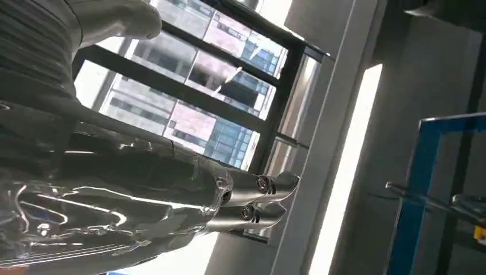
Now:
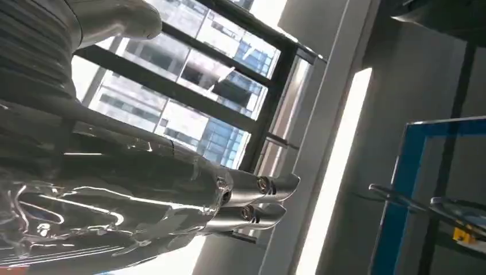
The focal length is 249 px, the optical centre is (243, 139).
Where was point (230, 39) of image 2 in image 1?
[235, 39]
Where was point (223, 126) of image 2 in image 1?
[231, 126]
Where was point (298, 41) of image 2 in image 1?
[305, 39]
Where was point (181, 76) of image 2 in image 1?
[188, 78]
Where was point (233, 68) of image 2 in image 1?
[240, 68]
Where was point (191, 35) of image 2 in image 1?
[198, 37]
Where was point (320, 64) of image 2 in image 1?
[328, 62]
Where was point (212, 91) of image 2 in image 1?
[220, 92]
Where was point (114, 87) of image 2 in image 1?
[123, 90]
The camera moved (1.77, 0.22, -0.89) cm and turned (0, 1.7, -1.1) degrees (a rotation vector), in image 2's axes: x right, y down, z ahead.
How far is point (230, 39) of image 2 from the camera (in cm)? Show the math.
Match in image 1: (235, 39)
Lens distortion: small
With the camera's turn undone = (235, 39) rotated by (0, -1.7, 1.1) degrees = (230, 39)
Shift in x = 230 − 230 = 0 px, too small to triangulate
Depth by eye ≈ 294.5 cm
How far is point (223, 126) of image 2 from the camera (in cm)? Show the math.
Match in image 1: (231, 126)
Lens distortion: small
With the camera's turn undone = (231, 126) rotated by (0, -1.7, 1.1) degrees = (224, 126)
Shift in x = 224 − 223 = 1 px, too small to triangulate
Depth by eye ≈ 290.2 cm
